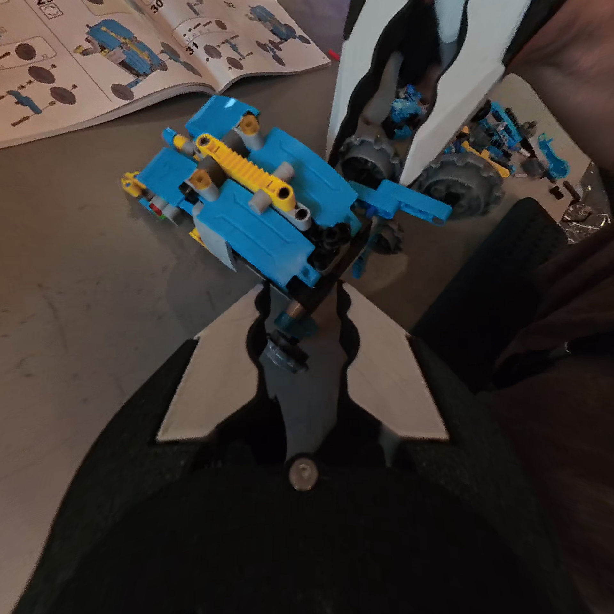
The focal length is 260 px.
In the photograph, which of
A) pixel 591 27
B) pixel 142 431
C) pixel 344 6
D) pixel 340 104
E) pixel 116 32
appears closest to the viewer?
pixel 142 431

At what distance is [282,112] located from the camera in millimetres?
276

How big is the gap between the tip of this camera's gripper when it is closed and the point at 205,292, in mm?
83

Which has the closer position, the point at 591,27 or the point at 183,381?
the point at 183,381

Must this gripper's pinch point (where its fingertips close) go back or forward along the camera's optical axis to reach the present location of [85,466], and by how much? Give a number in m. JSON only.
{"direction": "back", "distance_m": 0.096}

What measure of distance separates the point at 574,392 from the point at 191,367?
235 millimetres

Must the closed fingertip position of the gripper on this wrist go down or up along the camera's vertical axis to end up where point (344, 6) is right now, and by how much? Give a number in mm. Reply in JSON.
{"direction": "up", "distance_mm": 446}

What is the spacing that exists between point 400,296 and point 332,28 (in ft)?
1.317

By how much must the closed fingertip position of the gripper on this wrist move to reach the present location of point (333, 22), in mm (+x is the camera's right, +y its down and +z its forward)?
(37, -392, 216)

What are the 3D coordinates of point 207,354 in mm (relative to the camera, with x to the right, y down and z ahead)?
(-33, 16, 85)

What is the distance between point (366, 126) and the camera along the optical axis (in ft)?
1.051

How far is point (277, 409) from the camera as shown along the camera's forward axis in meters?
0.182

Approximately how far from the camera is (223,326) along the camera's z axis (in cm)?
9.8

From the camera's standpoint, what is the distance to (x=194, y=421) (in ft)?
0.214

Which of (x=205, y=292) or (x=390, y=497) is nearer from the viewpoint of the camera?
(x=390, y=497)

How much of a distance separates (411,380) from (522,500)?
0.033 m

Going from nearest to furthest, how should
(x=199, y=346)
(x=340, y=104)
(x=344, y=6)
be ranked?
(x=199, y=346) → (x=340, y=104) → (x=344, y=6)

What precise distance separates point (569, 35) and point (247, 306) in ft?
0.875

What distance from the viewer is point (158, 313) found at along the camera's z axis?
173 millimetres

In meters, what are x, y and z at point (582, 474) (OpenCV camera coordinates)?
(0.153, 0.093, 0.142)

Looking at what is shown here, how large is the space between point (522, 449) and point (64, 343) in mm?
298

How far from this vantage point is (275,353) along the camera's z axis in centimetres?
14.5

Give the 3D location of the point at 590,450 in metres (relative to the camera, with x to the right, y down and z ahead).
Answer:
(0.161, 0.081, 0.146)

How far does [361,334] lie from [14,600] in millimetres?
196

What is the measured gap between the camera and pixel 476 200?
0.400 ft

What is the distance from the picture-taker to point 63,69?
19.1 centimetres
